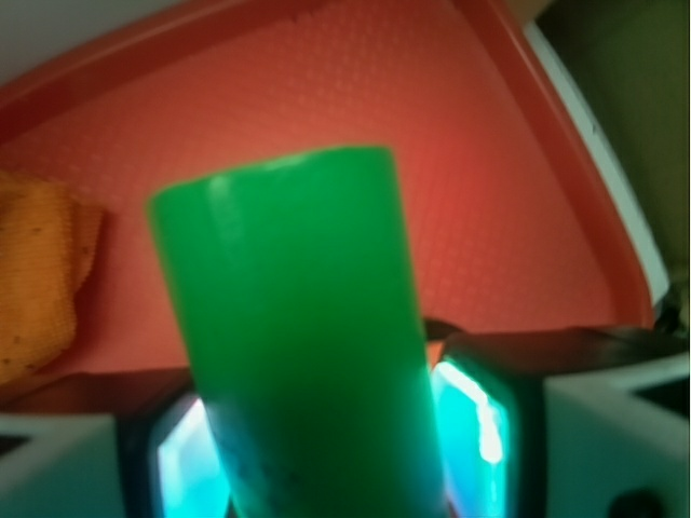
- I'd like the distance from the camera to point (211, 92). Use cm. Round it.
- About 18 centimeters.
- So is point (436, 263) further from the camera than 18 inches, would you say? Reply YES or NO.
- NO.
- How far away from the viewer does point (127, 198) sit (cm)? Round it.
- About 17 centimeters.
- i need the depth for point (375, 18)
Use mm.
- About 200 millimeters.
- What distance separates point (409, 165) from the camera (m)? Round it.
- About 0.20 meters.
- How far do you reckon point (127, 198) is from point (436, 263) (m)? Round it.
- About 0.16 meters.
